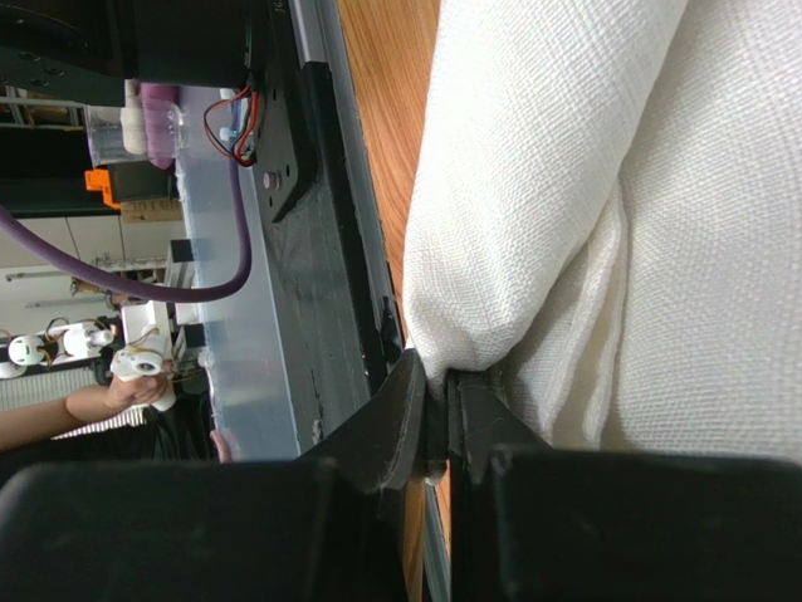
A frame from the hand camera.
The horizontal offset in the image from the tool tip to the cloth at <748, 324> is 2.0 inches to the right.
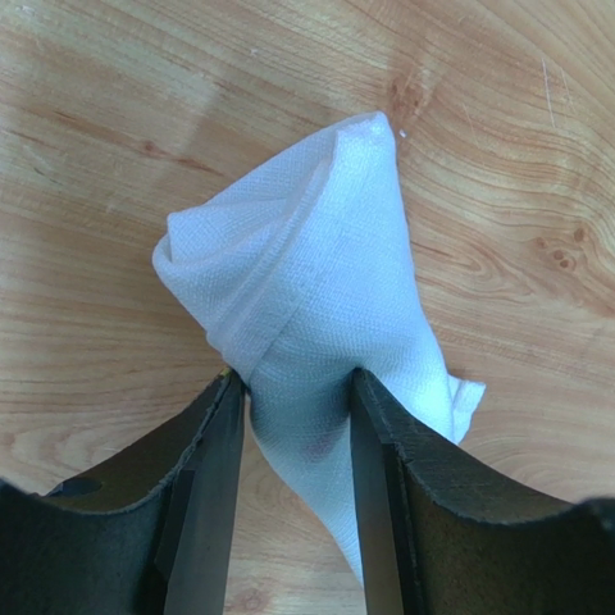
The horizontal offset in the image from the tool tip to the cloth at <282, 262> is 0.1 inches to the left.
